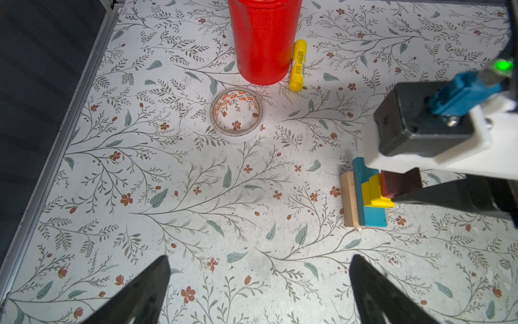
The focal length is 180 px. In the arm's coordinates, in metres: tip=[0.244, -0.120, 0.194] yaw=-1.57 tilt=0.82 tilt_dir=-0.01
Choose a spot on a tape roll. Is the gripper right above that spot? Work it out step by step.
Tape roll: at (237, 114)
Spot straight below the gripper: (256, 246)
Error right in the picture ≈ -0.035 m
Error up in the picture ≈ 0.209 m
Picture right, in the arm's axes = (cos(yaw), sin(yaw)) = (cos(-1.57), sin(-1.57)) = (0.001, -1.000)
Picture up, in the arm's axes = (-sin(yaw), cos(yaw)) = (1.000, 0.001)
Move = error right · picture right + error up · picture up = -0.035 · (0.001, -1.000) + 0.209 · (1.000, 0.001) = (0.209, 0.035) m
New position = tip + move = (0.244, -0.120) + (0.209, 0.035) = (0.453, -0.085) m
Distance to move = √(0.209² + 0.035²) = 0.212 m
Lined up (within 0.02 m)? 0.212 ≥ 0.02, so no
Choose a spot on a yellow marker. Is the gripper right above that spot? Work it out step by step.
Yellow marker: at (297, 66)
Spot straight below the gripper: (256, 246)
Error right in the picture ≈ 0.077 m
Error up in the picture ≈ 0.287 m
Picture right, in the arm's axes = (cos(yaw), sin(yaw)) = (cos(-1.57), sin(-1.57)) = (0.001, -1.000)
Picture up, in the arm's axes = (-sin(yaw), cos(yaw)) = (1.000, 0.001)
Move = error right · picture right + error up · picture up = 0.077 · (0.001, -1.000) + 0.287 · (1.000, 0.001) = (0.287, -0.077) m
New position = tip + move = (0.244, -0.120) + (0.287, -0.077) = (0.531, -0.197) m
Distance to move = √(0.287² + (-0.077)²) = 0.297 m
Lined up (within 0.02 m)? 0.297 ≥ 0.02, so no
